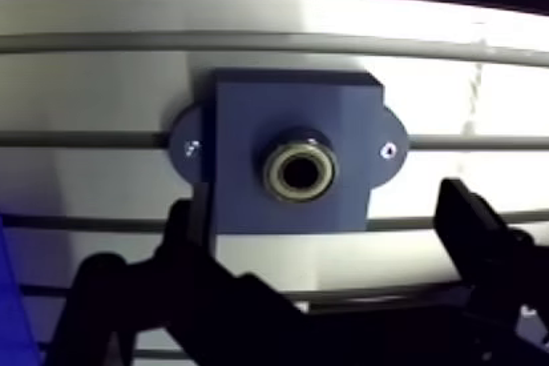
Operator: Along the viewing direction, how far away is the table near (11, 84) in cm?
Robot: 24
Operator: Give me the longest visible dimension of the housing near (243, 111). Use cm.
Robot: 12
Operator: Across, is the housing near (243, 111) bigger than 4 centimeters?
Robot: yep
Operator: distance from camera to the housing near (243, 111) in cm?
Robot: 22
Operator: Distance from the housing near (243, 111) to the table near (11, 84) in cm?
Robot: 12
